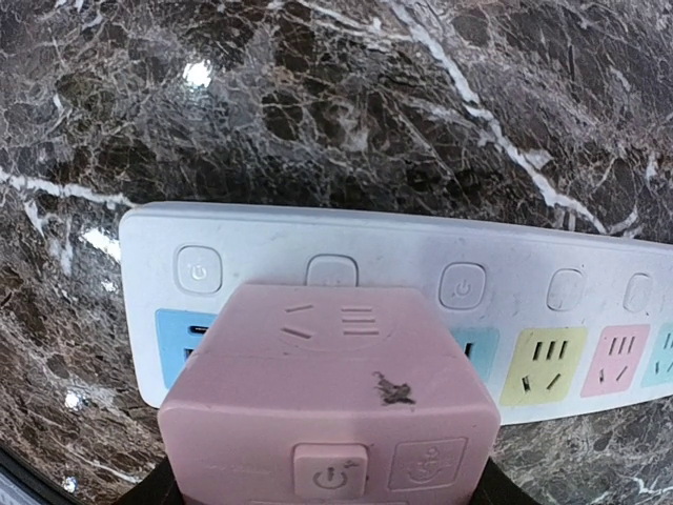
| sideways move to the power strip @ (559, 316) (centimeters; use signs: + is right) | 8 |
| tool tip to the plug (centimeters) | 5 |
